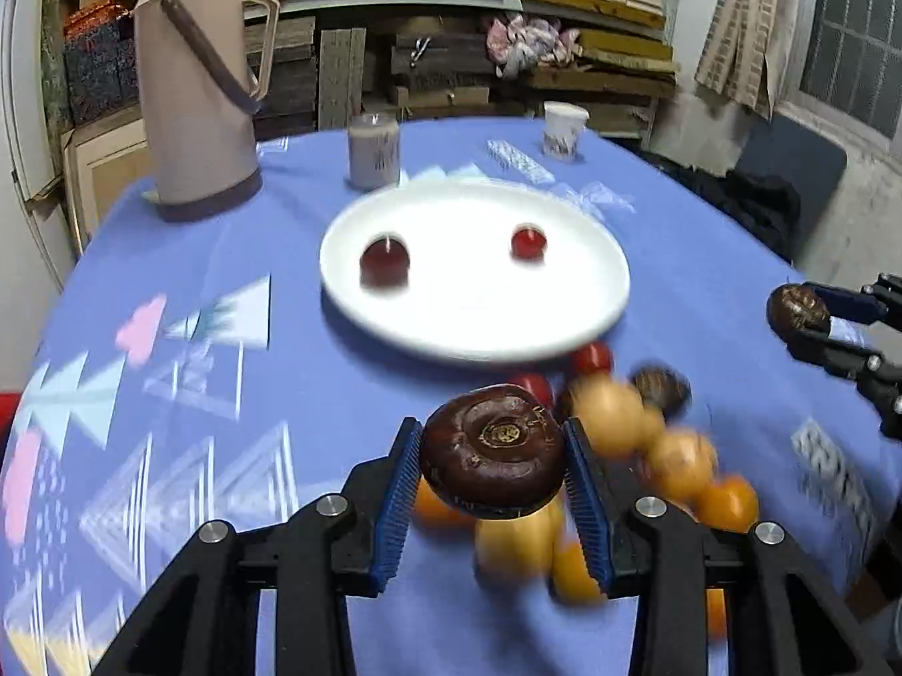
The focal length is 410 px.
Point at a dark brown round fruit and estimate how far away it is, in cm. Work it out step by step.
Location: (492, 447)
Opposite edges: (425, 477), (561, 433)
Span in pixels = √((561 - 425)² + (477 - 433)²) = 143 px
Real span ≈ 3.9 cm
Distance from the camera = focal length × real span / span in pixels = 410 × 3.9 / 143 = 11.2 cm
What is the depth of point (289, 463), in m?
0.205
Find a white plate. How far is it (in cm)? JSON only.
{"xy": [470, 302], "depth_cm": 32.0}
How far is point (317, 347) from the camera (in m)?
0.275
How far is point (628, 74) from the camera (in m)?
1.414
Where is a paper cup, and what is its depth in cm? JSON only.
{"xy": [566, 121], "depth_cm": 57.0}
